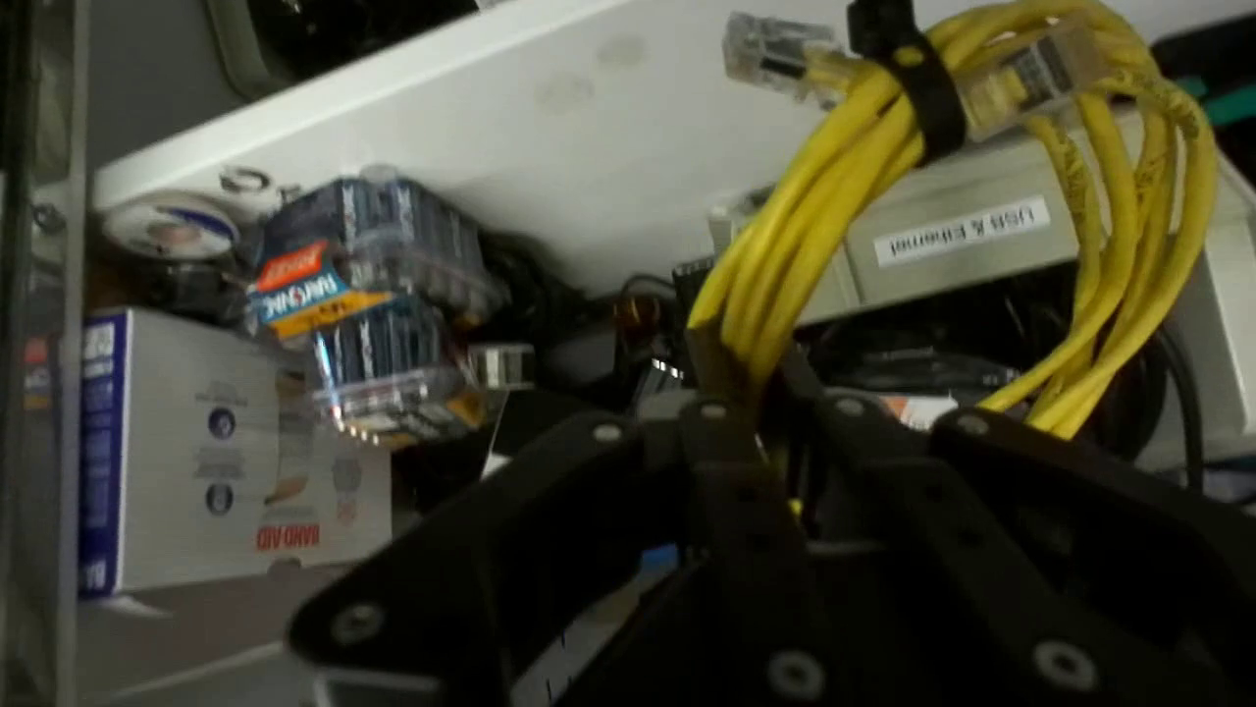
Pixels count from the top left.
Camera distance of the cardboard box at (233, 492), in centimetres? 28.9 cm
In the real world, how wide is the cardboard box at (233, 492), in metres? 0.099 m
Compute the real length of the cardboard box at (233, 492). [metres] 0.139 m
